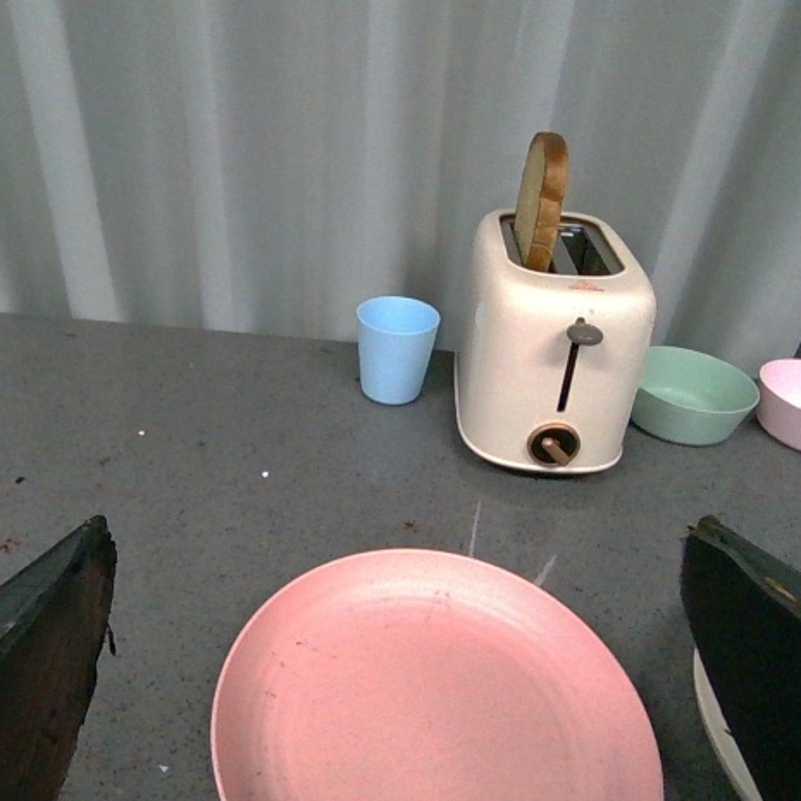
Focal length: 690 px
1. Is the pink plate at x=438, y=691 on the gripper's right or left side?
Right
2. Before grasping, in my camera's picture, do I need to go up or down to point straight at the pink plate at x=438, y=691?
Down
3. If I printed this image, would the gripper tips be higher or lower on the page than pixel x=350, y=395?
Lower
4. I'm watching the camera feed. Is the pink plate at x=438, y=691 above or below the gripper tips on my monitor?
Below
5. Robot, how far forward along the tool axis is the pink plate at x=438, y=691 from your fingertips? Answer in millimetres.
178 mm
